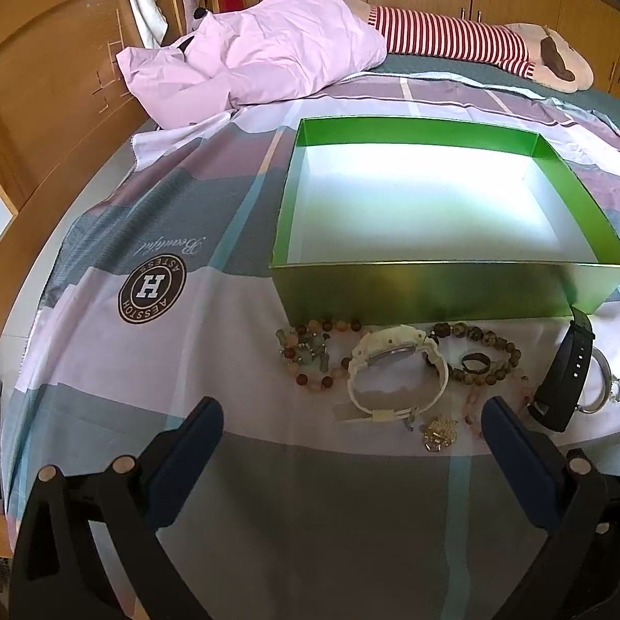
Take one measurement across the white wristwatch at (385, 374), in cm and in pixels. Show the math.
Physical span ≈ 6.9 cm
Edges: (348, 383), (446, 362)
Span in pixels = √((446 - 348)² + (383 - 362)²) = 100 px
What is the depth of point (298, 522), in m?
0.164
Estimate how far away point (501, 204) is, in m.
0.311
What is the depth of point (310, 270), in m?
0.180
